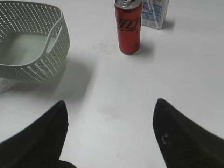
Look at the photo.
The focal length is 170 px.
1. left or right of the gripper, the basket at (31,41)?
left
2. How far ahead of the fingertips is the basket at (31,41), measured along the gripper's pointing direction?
~34 centimetres
